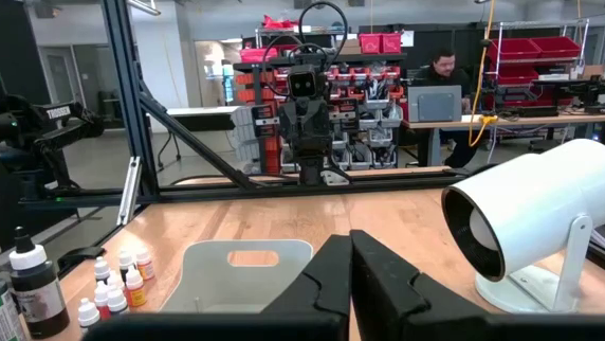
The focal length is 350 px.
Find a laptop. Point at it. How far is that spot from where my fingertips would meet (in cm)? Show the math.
Where the fingertips would meet: pixel (349, 244), depth ~ 10.9 cm
Laptop: pixel (435, 102), depth ~ 220.2 cm
Ahead = object depth - fingertip depth = 220.2 - 10.9 = 209.3 cm
Right of the fingertips ~ 75.2 cm
Down from the fingertips ~ -55.1 cm
Straight-line distance = sqrt(ahead**2 + right**2 + down**2) = sqrt(209.3**2 + 75.2**2 + (-55.1)**2) = 229.1 cm
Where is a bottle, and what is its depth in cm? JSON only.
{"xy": [37, 292], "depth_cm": 34.6}
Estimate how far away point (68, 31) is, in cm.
411.1
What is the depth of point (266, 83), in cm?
249.8
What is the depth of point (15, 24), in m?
2.265
